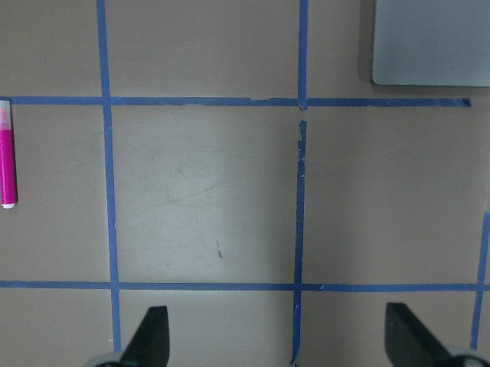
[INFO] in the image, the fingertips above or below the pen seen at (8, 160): Below.
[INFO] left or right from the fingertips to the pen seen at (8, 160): Left.
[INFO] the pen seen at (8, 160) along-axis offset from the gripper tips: 28.2 centimetres.
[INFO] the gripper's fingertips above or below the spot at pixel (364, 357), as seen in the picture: Above.
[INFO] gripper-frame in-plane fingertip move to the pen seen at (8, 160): 31.0 centimetres to the left; 5.6 centimetres up.
